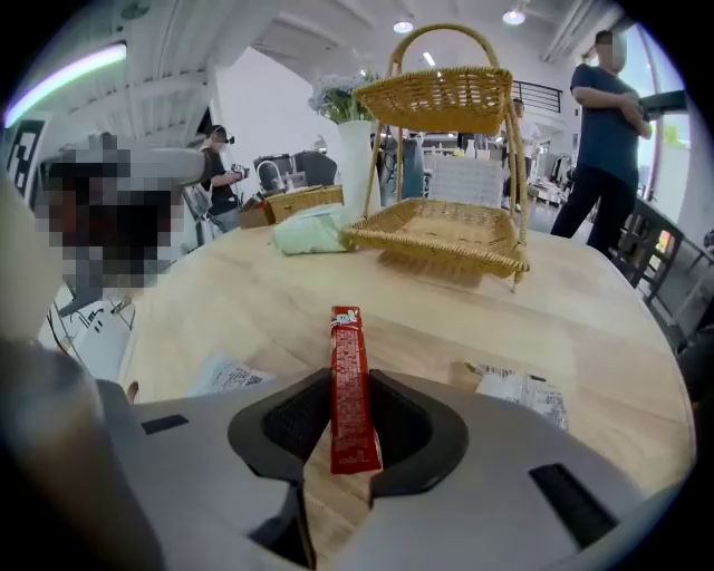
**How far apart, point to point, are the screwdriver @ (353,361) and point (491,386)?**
No screwdriver in view, so I can't say.

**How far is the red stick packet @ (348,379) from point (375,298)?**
10.6 cm

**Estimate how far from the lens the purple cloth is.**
I don't see a purple cloth.

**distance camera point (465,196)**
130.6 cm

